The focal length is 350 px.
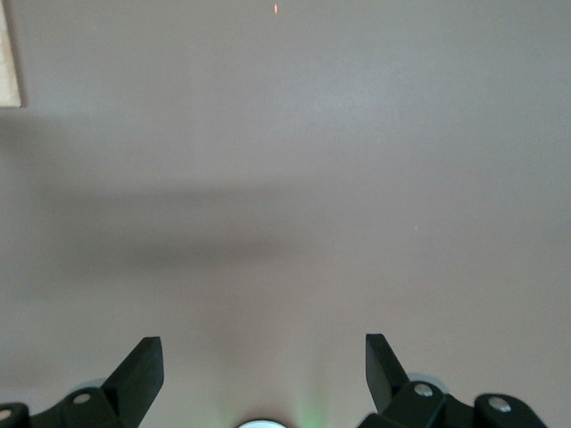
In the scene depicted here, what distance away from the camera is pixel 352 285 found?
0.617m

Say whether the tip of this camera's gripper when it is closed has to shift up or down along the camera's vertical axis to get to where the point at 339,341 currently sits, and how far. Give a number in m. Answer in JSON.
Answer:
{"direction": "down", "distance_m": 0.176}

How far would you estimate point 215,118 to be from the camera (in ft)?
1.831

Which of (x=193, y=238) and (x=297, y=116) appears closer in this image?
(x=297, y=116)

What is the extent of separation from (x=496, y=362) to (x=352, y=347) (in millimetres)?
273

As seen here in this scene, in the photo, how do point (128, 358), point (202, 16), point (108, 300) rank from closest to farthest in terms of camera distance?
point (128, 358)
point (202, 16)
point (108, 300)

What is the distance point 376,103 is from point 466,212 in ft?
0.789

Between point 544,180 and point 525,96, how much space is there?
143 millimetres

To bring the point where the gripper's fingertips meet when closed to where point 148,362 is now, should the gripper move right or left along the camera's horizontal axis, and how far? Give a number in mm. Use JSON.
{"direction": "left", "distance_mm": 44}

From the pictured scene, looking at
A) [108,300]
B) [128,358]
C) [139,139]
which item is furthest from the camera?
[108,300]

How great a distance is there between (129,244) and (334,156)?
387 mm

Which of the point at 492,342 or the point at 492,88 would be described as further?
the point at 492,342

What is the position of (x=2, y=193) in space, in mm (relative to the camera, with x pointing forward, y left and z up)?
(590, 492, 39)

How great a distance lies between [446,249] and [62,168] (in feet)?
2.210

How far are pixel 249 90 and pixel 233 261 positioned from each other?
29.0 cm

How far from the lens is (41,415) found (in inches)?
4.16

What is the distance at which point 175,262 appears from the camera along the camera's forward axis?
0.613 m

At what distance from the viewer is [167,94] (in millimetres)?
552

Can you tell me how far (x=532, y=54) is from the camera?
20.86 inches

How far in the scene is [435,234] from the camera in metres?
0.594

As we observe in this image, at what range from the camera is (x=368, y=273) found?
61.1cm

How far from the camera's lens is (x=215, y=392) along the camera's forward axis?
67.1cm

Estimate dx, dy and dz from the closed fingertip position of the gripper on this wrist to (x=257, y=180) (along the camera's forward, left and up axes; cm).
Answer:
(41.5, 4.0, 11.8)

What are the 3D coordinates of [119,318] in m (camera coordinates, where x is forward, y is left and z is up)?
(0.639, 0.314, -0.193)

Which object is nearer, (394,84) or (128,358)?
(128,358)

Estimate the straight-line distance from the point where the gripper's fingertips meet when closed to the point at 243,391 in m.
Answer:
0.585

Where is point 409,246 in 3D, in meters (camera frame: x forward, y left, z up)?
(0.600, -0.213, -0.054)
